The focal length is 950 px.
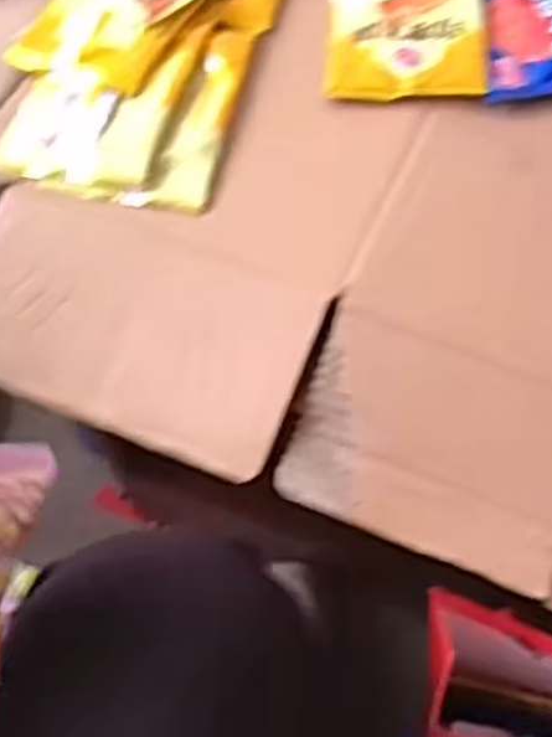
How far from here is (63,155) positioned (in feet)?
1.94

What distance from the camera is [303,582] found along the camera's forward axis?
88.6 centimetres

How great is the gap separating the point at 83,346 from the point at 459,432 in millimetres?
222

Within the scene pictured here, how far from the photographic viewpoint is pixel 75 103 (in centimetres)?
60.2

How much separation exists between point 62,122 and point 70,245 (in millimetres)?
86

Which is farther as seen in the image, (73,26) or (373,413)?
(73,26)

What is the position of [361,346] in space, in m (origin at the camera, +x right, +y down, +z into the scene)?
(0.048, -0.012, 0.528)

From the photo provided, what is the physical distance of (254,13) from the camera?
636mm

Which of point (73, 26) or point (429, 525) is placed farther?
point (73, 26)

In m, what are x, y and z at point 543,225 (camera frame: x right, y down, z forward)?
(0.162, -0.086, 0.564)

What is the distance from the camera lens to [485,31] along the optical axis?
0.61 meters

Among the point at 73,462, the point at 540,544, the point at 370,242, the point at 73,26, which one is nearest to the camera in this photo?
the point at 540,544

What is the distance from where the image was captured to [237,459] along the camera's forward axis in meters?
0.52

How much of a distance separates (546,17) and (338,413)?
30.4 cm

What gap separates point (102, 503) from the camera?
3.244 ft

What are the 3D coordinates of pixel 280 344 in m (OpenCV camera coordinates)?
(0.003, -0.014, 0.538)

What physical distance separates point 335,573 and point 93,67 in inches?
19.80

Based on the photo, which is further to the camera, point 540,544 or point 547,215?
point 547,215

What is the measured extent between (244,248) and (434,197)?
11.8 cm

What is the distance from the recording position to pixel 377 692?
852 mm

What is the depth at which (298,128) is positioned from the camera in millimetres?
591

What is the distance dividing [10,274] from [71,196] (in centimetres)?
6.0

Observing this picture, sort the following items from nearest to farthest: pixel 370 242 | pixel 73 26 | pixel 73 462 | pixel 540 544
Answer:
pixel 540 544
pixel 370 242
pixel 73 26
pixel 73 462
